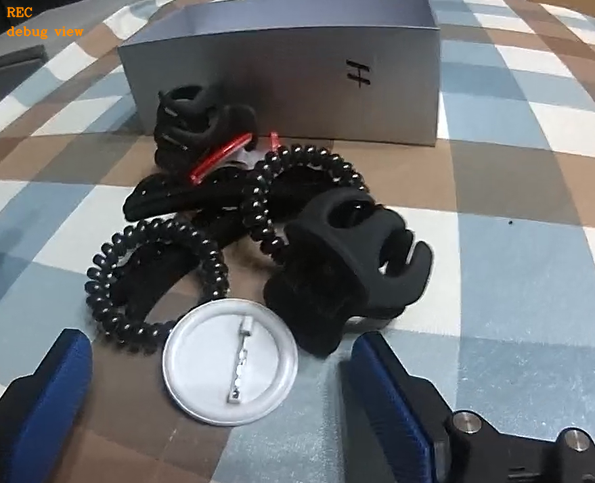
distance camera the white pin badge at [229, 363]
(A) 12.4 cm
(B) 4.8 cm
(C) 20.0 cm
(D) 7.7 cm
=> A
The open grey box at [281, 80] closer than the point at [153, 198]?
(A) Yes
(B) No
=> B
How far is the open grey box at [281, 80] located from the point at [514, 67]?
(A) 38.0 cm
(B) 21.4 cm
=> B
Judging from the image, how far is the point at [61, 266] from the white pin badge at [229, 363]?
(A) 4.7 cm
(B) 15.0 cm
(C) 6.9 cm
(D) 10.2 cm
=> D
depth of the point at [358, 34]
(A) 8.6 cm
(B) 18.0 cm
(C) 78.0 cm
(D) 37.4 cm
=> B
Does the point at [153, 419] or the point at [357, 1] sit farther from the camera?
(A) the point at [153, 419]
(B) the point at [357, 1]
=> B
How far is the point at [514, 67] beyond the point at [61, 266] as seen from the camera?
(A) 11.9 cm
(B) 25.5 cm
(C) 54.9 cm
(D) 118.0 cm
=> A
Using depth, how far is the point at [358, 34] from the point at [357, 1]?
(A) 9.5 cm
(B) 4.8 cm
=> A
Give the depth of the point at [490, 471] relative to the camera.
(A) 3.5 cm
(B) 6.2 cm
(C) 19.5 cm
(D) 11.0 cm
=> B
